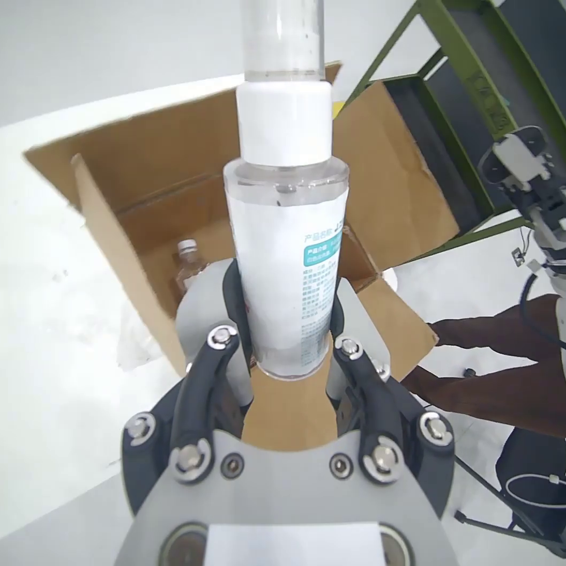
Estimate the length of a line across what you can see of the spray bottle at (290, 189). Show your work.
Real size ≈ 3.8 cm
Endpoints: (225, 189), (348, 189)
Size in pixels = 348 − 225 = 123 px
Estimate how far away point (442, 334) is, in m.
1.095
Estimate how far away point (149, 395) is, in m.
0.404
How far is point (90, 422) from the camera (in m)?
0.372
